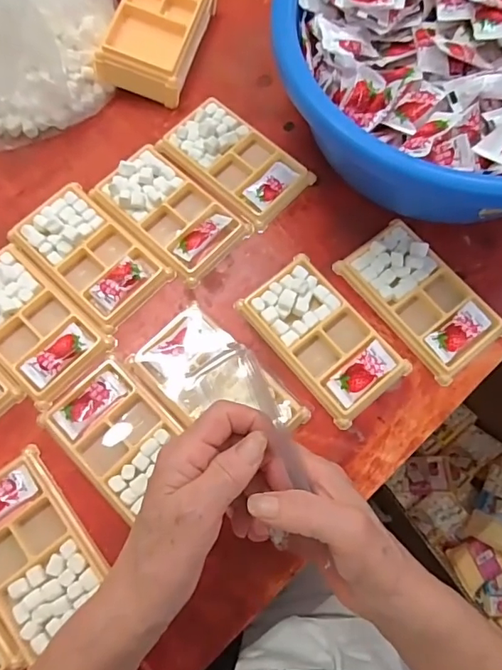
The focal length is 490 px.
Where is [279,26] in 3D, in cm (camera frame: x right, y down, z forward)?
(2.2, -24.0, 38.4)

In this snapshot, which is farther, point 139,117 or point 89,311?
point 139,117

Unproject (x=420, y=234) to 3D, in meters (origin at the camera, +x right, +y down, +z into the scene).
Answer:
(0.155, -0.092, 0.452)

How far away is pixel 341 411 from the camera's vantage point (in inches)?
15.58

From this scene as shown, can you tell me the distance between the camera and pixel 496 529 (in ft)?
2.745

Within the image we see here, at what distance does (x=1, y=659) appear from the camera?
33.7cm

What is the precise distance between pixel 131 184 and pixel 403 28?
0.889 feet

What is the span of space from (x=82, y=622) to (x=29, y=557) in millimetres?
129

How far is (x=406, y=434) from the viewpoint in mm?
398

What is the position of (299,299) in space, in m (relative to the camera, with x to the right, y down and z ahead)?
(0.042, -0.030, 0.423)

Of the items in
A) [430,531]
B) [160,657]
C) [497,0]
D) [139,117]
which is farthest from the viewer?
[430,531]

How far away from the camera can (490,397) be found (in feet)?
2.917

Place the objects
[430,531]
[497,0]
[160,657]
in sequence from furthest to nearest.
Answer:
1. [430,531]
2. [497,0]
3. [160,657]

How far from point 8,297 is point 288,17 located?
323 mm

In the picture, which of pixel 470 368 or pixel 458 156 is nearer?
pixel 458 156

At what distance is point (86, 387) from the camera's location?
0.396 metres

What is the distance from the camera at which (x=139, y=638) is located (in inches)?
9.92

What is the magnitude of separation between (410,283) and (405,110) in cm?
14.0

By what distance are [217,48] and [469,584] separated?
2.912ft

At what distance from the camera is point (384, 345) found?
16.29 inches

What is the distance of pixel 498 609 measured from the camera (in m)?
0.852

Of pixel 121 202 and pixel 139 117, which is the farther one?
pixel 139 117

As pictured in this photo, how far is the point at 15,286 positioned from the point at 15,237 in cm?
5.1
